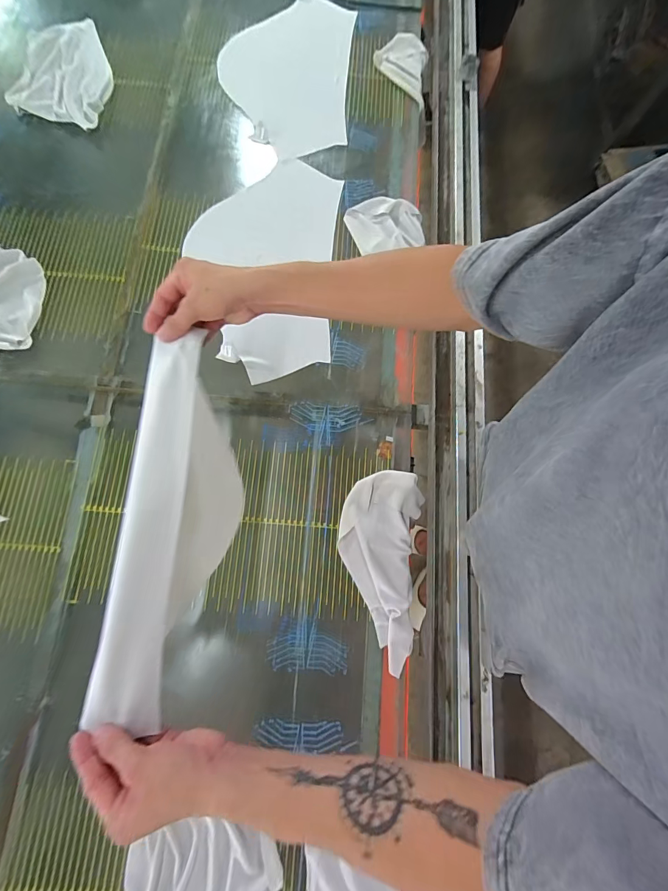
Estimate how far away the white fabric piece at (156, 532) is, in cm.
49.9
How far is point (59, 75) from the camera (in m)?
0.80
